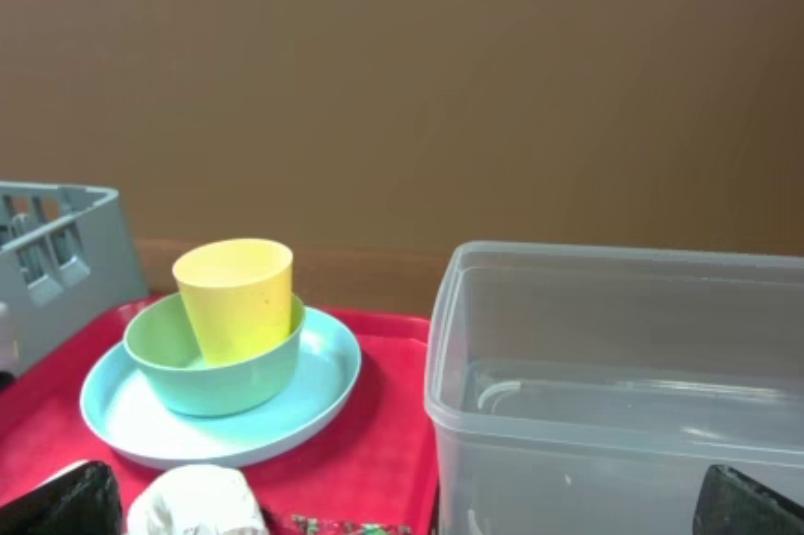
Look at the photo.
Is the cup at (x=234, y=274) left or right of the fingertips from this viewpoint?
left

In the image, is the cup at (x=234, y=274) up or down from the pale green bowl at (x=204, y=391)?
up

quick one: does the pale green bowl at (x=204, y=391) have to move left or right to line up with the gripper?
right

